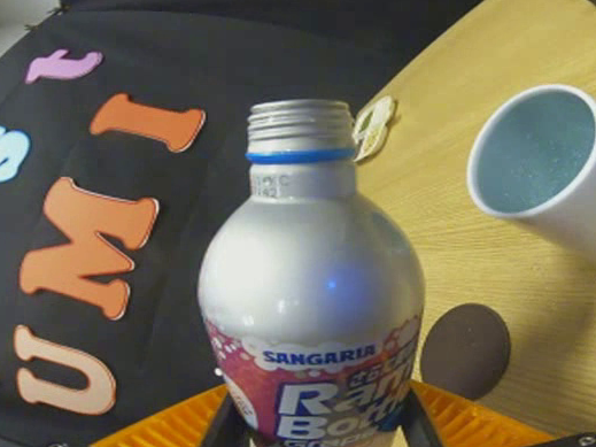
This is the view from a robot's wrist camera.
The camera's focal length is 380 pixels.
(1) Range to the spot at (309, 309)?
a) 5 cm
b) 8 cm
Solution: b
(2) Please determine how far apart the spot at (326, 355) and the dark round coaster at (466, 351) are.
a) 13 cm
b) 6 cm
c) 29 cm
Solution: a
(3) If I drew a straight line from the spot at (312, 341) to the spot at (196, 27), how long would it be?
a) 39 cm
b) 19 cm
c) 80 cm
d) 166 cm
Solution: c
